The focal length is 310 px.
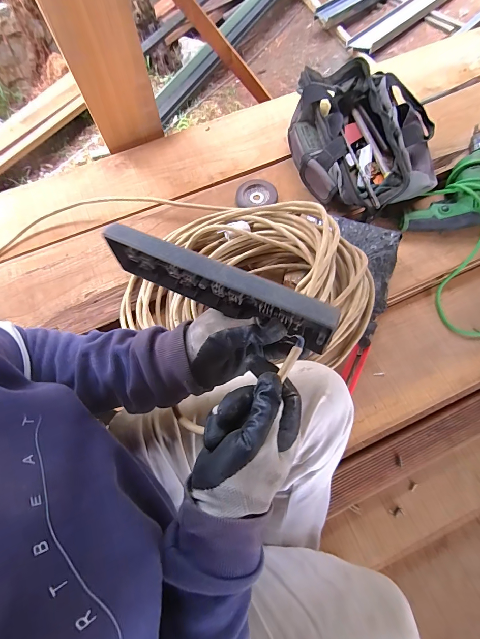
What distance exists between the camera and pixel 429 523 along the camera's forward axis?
612 millimetres

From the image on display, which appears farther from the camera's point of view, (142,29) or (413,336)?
(142,29)

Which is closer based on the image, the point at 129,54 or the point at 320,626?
the point at 320,626

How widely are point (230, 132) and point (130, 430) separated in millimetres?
707

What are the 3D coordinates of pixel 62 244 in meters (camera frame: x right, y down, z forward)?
(-0.367, -0.155, 0.641)

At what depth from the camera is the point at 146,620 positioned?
0.211 meters

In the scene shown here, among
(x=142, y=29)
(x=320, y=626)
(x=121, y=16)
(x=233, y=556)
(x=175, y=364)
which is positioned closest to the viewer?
(x=233, y=556)

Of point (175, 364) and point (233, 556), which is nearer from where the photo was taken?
point (233, 556)

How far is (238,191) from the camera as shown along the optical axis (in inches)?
25.48

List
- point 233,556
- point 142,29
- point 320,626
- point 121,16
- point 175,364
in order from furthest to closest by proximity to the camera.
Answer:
point 142,29 > point 121,16 > point 320,626 > point 175,364 > point 233,556

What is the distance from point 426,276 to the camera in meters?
0.612

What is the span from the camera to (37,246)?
65.5cm

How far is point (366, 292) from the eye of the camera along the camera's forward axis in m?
0.489

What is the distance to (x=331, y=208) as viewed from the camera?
633 millimetres

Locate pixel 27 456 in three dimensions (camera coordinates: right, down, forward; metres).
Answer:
(-0.160, 0.103, 0.233)

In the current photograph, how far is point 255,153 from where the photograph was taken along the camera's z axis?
0.728 metres

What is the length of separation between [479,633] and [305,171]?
1.004 metres

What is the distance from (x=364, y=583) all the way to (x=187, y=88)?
2.754 m

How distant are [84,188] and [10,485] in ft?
2.230

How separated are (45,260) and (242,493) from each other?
1.985 feet

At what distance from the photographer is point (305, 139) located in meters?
0.616

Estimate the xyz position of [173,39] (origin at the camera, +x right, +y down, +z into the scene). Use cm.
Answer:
(-46.8, -197.6, 218.5)

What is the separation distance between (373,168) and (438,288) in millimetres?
277
